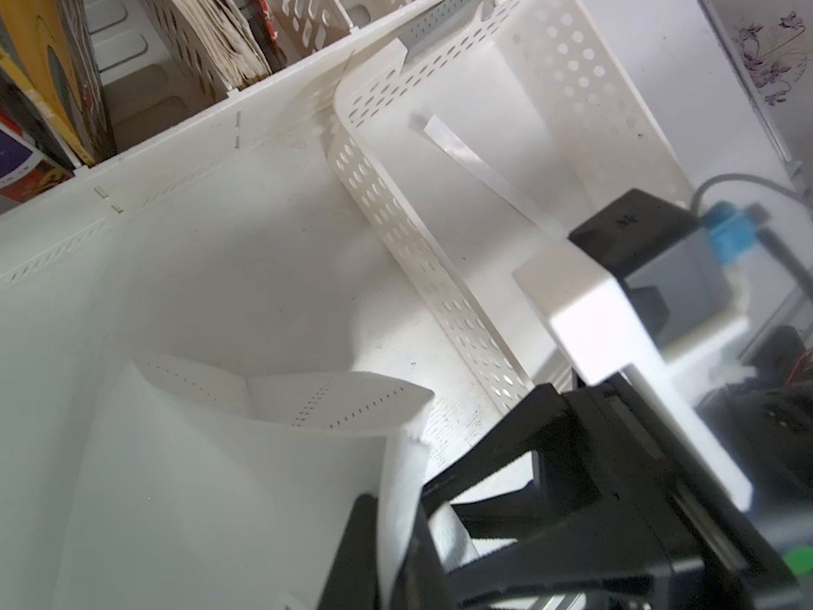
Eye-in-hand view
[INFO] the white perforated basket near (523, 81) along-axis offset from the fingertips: 36 centimeters.
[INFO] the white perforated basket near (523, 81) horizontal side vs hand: Right.
